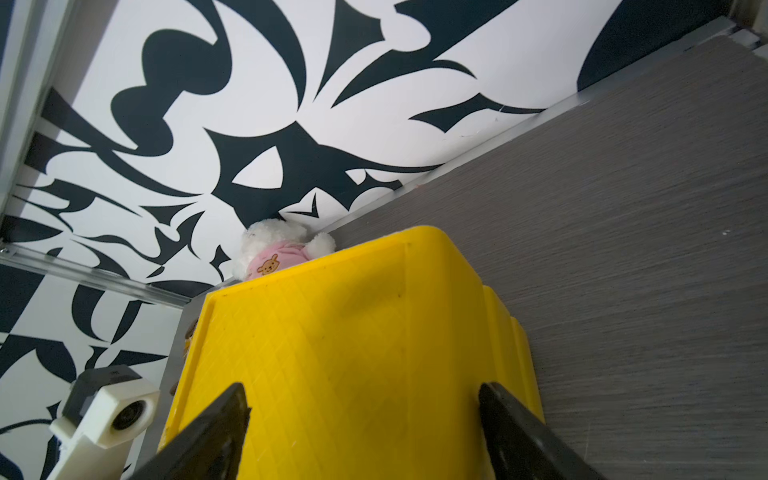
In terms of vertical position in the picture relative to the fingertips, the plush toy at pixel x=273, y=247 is further up.
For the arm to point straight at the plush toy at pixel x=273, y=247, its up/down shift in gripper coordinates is 5 in down.
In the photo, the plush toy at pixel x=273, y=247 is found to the left of the gripper.
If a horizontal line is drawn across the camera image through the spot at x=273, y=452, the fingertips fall above it.
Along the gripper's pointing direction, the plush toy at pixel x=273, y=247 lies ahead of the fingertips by 14 in.
